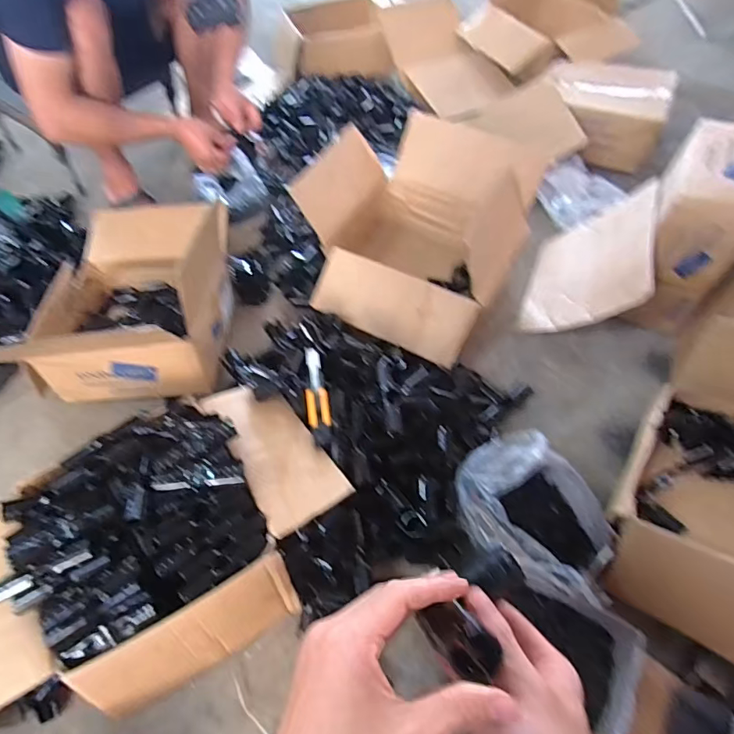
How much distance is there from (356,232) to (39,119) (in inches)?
28.87

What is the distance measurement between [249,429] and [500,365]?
21.26 inches

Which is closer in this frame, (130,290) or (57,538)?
(57,538)

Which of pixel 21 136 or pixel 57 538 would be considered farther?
pixel 21 136

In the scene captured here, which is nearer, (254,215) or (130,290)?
(130,290)

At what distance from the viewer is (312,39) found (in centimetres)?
165.5

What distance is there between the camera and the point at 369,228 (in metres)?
1.243

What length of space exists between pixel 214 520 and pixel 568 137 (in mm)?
1310

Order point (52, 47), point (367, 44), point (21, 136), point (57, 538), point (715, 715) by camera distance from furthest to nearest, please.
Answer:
point (367, 44)
point (21, 136)
point (52, 47)
point (715, 715)
point (57, 538)

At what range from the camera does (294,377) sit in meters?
0.784

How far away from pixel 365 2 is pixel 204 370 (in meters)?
1.687

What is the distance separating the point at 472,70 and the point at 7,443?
6.097 ft

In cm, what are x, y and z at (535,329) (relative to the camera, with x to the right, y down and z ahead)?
(35.2, -7.7, 107.5)

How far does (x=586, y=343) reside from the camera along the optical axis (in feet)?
3.478

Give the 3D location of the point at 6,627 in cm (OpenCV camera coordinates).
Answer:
(-46.9, 34.0, 53.8)

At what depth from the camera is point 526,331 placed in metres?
1.078

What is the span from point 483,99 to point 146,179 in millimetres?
1154

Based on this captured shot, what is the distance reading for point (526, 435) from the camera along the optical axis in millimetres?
790

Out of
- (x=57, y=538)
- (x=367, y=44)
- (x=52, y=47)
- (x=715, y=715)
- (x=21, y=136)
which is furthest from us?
(x=367, y=44)

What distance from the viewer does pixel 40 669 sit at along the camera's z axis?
53.2 centimetres

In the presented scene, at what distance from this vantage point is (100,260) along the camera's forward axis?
993mm

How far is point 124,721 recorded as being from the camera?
1.972 feet

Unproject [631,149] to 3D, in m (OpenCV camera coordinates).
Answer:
(0.758, -0.632, 1.527)
